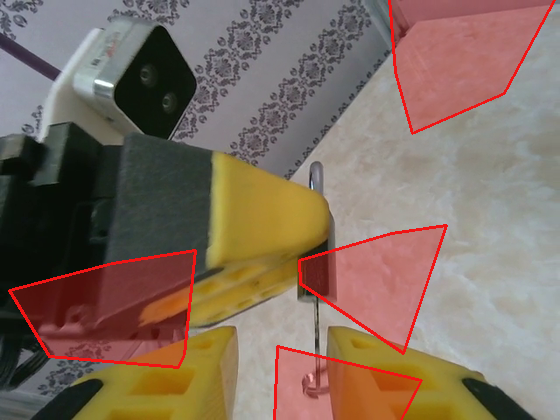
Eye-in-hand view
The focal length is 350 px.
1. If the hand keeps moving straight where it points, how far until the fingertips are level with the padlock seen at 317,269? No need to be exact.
2 cm ahead.
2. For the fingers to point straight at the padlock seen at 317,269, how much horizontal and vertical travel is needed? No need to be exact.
Shift it 1 cm to the right and 1 cm up.
